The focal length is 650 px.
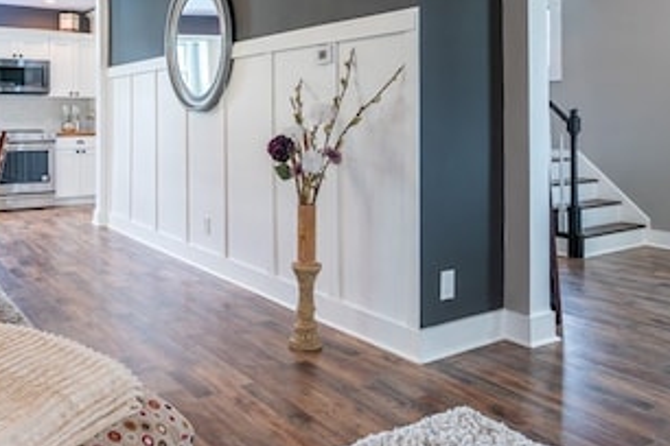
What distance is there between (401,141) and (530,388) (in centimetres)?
115

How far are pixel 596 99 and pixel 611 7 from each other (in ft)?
2.67

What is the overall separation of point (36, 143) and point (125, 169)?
237cm

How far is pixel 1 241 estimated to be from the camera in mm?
5514

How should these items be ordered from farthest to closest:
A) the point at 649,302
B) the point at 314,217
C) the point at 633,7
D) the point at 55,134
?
1. the point at 55,134
2. the point at 633,7
3. the point at 649,302
4. the point at 314,217

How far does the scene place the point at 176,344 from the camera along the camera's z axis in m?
3.20

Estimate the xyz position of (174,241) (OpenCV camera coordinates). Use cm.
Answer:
(-126, 13, 504)

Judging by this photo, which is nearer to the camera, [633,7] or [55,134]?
[633,7]

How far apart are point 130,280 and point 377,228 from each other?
1.95m

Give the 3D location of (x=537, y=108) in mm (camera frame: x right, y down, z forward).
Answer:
(967, -568, 3161)

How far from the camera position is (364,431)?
7.82 ft

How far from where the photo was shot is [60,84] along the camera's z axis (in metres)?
7.93

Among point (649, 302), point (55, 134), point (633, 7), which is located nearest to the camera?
point (649, 302)

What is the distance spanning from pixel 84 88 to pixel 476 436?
24.1ft

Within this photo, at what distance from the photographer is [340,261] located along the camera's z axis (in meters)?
3.45

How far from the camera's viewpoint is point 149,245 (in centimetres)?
540

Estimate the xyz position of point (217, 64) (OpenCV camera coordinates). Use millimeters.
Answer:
(-793, -1072, 4203)

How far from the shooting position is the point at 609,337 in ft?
11.1

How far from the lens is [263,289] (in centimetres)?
401

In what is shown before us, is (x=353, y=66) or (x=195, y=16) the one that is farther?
(x=195, y=16)

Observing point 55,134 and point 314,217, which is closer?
point 314,217

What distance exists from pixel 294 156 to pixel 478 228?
95 centimetres

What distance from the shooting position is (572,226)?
5.12 metres
